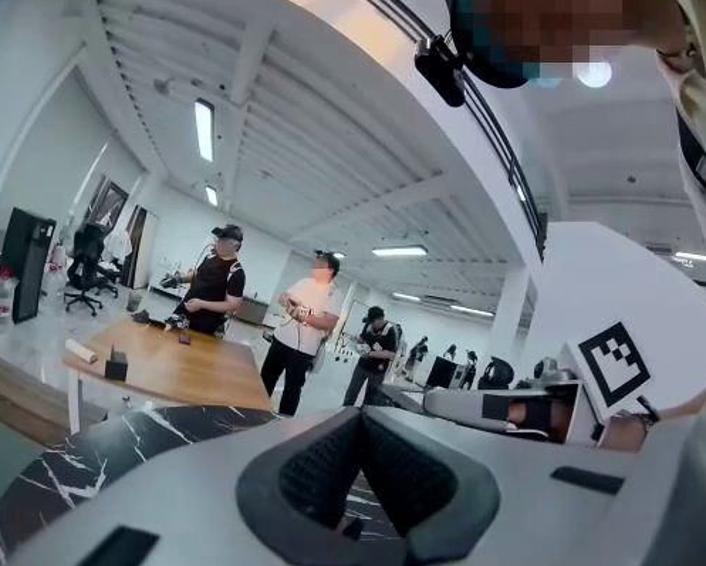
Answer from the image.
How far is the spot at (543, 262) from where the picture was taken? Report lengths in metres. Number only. 2.91
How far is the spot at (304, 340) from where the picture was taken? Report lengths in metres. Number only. 1.92
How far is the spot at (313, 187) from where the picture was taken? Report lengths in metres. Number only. 3.29
